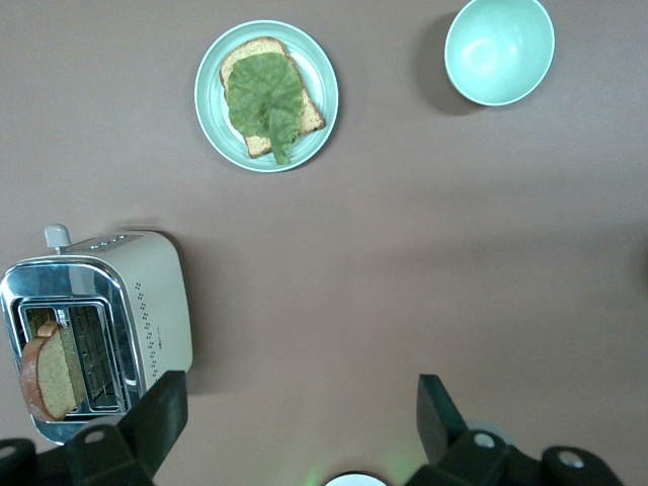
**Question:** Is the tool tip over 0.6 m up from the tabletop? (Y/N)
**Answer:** N

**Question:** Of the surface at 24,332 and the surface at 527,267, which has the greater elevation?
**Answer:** It's the surface at 24,332.

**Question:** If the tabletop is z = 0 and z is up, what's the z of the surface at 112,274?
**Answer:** Its height is 0.174 m.

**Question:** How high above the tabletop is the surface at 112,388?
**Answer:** Its height is 0.164 m.

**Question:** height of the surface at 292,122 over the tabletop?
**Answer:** It's 0.039 m up.

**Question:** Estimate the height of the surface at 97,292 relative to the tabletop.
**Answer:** Its height is 0.180 m.

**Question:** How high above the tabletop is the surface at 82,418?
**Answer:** Its height is 0.173 m.

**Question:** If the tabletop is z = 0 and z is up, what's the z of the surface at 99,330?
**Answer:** It's 0.157 m up.

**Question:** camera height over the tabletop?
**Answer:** It's 0.590 m up.

